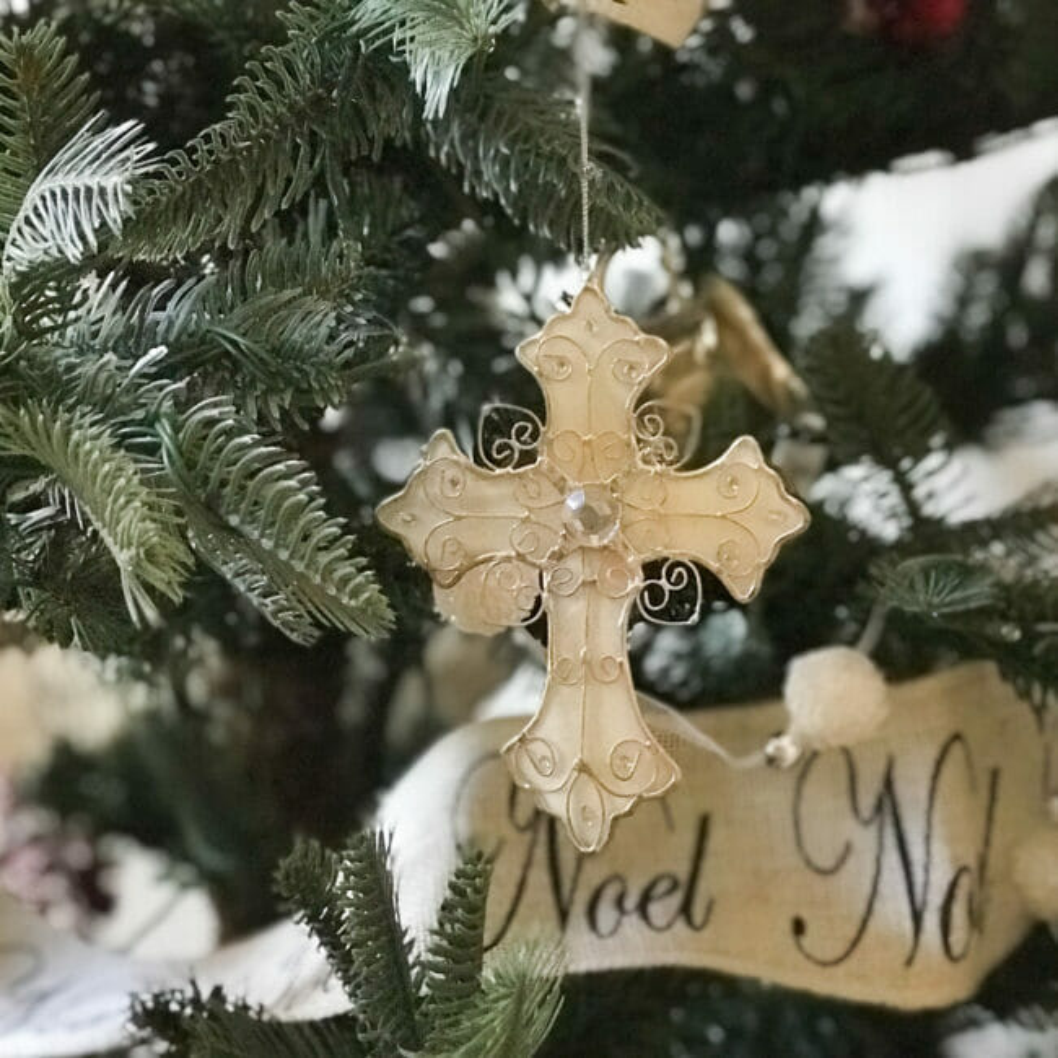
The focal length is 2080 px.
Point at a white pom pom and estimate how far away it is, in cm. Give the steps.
Location: (829, 702)
Endpoints: (770, 762), (871, 661)
Span in pixels = sqrt((871 - 770)^2 + (762 - 661)^2) = 143 px
Real span: about 3.7 cm
Depth = focal length * real span / span in pixels = 2080 * 3.7 / 143 = 53.8 cm
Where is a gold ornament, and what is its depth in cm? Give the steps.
Location: (588, 549)
Endpoints: (578, 847), (593, 280)
Span in pixels = sqrt((593 - 578)^2 + (847 - 280)^2) = 567 px
Real span: about 12.9 cm
Depth = focal length * real span / span in pixels = 2080 * 12.9 / 567 = 47.3 cm
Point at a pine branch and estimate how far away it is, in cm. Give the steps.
Location: (269, 526)
Endpoints: (183, 422), (368, 635)
Span in pixels = sqrt((368 - 183)^2 + (635 - 422)^2) = 282 px
Real span: about 5.5 cm
Depth = focal length * real span / span in pixels = 2080 * 5.5 / 282 = 40.6 cm
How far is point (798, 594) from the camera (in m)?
0.60
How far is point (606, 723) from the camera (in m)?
0.47
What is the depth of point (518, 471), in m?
0.47
